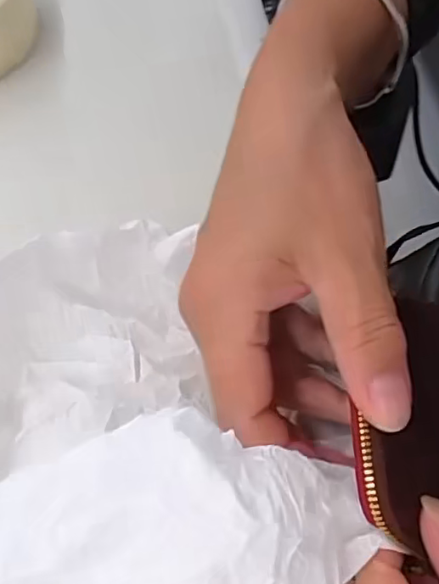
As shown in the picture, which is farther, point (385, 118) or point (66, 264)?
point (385, 118)

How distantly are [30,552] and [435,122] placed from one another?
0.459 metres

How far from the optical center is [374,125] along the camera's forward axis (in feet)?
0.936

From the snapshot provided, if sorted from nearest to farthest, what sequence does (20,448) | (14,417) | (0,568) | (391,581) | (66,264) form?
1. (0,568)
2. (391,581)
3. (20,448)
4. (14,417)
5. (66,264)

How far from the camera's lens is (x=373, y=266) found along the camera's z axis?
17.6cm

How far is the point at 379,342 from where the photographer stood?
170 millimetres

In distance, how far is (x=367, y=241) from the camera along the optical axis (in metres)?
0.178

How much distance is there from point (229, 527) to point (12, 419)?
0.119m

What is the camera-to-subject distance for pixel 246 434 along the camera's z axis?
0.587 ft

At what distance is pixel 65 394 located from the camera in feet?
0.656

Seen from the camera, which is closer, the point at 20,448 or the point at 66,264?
the point at 20,448

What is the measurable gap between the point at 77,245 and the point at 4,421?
0.236 feet

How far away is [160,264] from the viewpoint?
0.796ft

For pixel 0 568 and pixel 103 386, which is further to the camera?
pixel 103 386

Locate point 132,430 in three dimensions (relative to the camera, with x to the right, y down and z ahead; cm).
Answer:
(-1.9, 3.0, 12.0)

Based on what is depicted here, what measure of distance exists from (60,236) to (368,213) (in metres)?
0.112

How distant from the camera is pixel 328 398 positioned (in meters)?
0.214

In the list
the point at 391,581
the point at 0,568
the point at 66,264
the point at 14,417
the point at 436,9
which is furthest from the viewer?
the point at 436,9

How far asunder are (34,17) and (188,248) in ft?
0.648

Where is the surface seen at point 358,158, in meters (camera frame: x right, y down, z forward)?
(0.043, -0.040, 0.188)

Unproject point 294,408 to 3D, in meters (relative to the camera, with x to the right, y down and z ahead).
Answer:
(0.029, 0.046, 0.221)

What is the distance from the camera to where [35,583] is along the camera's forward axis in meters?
0.103
